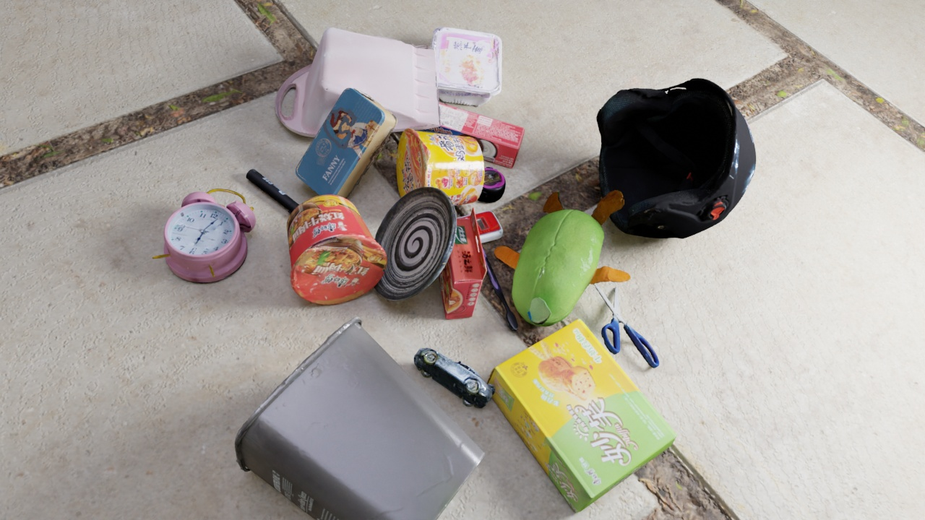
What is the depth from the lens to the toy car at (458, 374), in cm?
90.7
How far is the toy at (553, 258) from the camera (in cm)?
101.1
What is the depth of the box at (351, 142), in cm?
105.6
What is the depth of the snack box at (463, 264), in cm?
96.9
